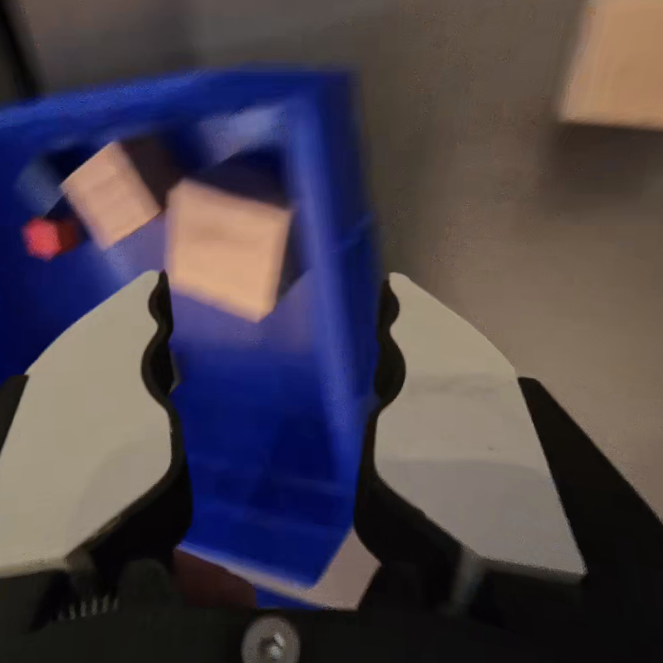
Q1. How far from the camera would you say the spot at x=273, y=332 is?
Options: 14.4 cm | 28.5 cm | 3.7 cm | 7.3 cm
A1. 28.5 cm

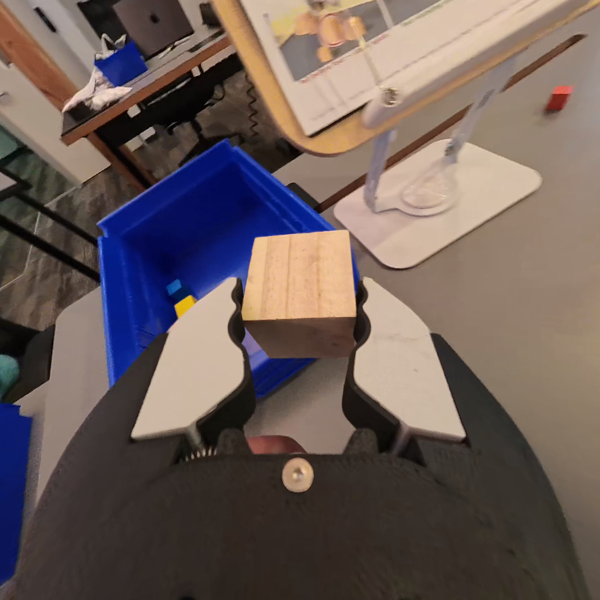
Q2. How far from the camera would you say the spot at x=285, y=436 is?
Options: 24.0 cm | 15.2 cm
A2. 24.0 cm

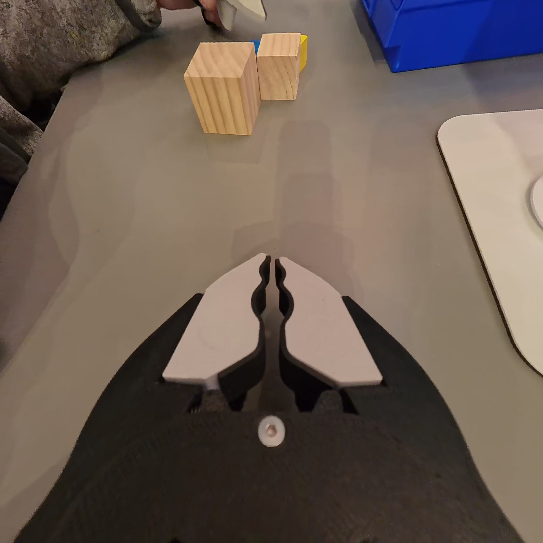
Q3. How far from the camera would you say the spot at x=43, y=202 is?
Options: 21.8 cm | 12.3 cm
A3. 21.8 cm

